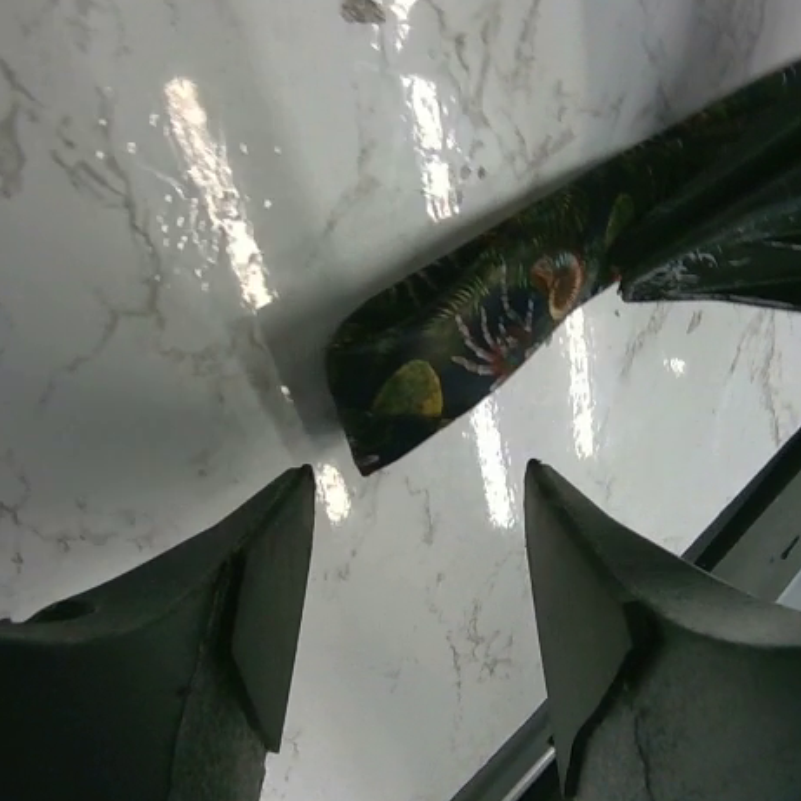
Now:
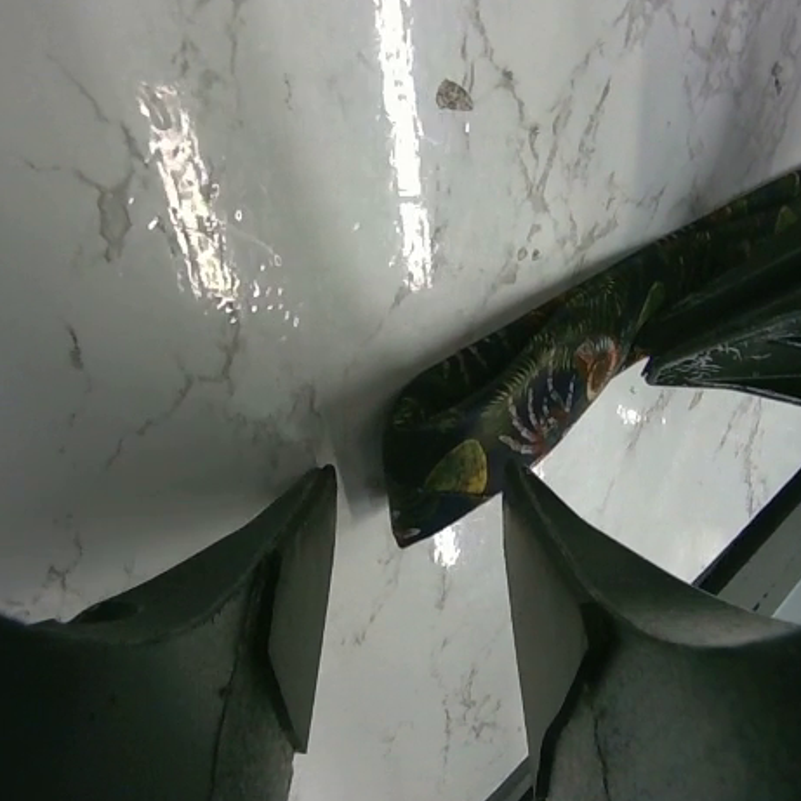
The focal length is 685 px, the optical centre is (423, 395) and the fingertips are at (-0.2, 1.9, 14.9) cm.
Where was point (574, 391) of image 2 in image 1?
[534, 310]
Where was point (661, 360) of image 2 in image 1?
[632, 274]
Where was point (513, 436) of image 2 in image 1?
[467, 357]
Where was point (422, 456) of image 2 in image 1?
[365, 378]
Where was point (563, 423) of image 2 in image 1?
[525, 342]
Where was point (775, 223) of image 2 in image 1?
[756, 123]
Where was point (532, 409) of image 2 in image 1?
[487, 328]
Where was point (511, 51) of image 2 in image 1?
out of view
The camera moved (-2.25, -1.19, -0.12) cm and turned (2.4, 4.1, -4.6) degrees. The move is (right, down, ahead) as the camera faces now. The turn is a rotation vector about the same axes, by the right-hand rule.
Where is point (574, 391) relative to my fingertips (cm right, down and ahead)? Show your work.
Same point in image 1: (534, 310)
Lens distortion: small
Corrected for the turn = (534, 310) rotated by (-2.4, -4.1, 4.6) degrees = (489, 347)
Parallax in x = 489 - 574 = -85 px
Pixels from centre = 489 - 423 = 66 px
Depth = (focal length · move right - pixels from centre · move ahead) / parallax = (685 · (-2.25) - 66 · (-0.12)) / (-85) = (-1541.25 - (-7.92)) / (-85) = -1533.33 / (-85) = 18.0 cm
Right of the camera = (x - centre x) · depth / focal length = (574 - 423) · 18.0 / 685 = 4.0 cm
Down from the camera = (y - centre y) · depth / focal length = (391 - 395) · 18.0 / 685 = -0.1 cm
From the fingertips = (right, down, depth) - fingertips = (4.0, -0.1, 18.0) - (-0.2, 1.9, 14.9) = (4.2, -2.0, 3.1) cm
If I closed now, would that point be between the fingertips? no
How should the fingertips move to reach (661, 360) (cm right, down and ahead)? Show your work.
Same point in image 1: (632, 274)
Lens distortion: small
Corrected for the turn = (632, 274) rotated by (-2.4, -4.1, 4.6) degrees = (586, 320)
Parallax in x = 586 - 661 = -75 px
Pixels from centre = 586 - 423 = 163 px
Depth = (focal length · move right - pixels from centre · move ahead) / parallax = (685 · (-2.25) - 163 · (-0.12)) / (-75) = (-1541.25 - (-19.56)) / (-75) = -1521.69 / (-75) = 20.3 cm
Right of the camera = (x - centre x) · depth / focal length = (661 - 423) · 20.3 / 685 = 7.1 cm
Down from the camera = (y - centre y) · depth / focal length = (360 - 395) · 20.3 / 685 = -1.0 cm
From the fingertips = (right, down, depth) - fingertips = (7.1, -1.0, 20.3) - (-0.2, 1.9, 14.9) = (7.3, -2.9, 5.4) cm
If I closed now, would that point be between the fingertips? no
